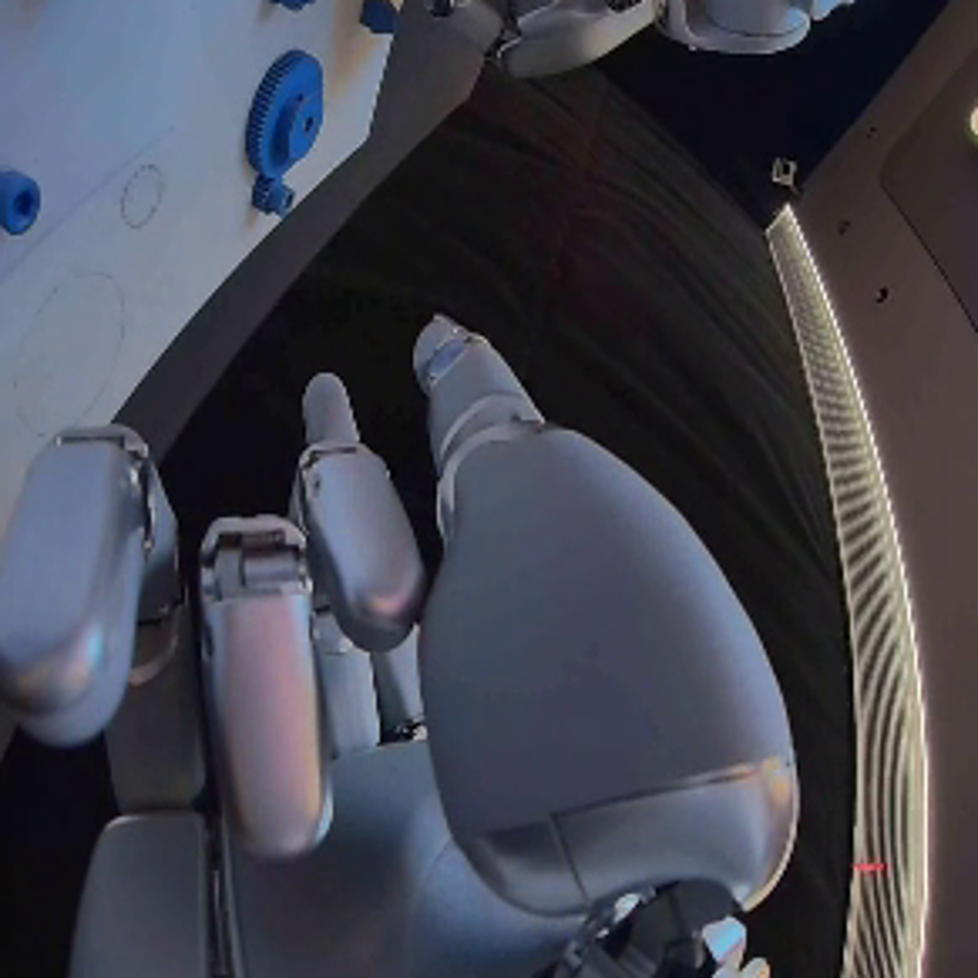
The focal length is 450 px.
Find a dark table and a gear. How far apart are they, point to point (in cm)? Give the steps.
Dark table: at (465, 240), depth ≈ 100.5 cm
Gear: at (283, 109), depth ≈ 19.9 cm
Difference in the image plane ≈ 30.9 cm
Depth difference = 100.5 − 19.9 = 80.6 cm
Straight-line distance = √(difference in the image plane² + depth difference²) = √(30.9² + 80.6²) = 86.3 cm
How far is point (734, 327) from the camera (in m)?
1.42
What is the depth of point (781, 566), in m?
1.00
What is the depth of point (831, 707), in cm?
88.3
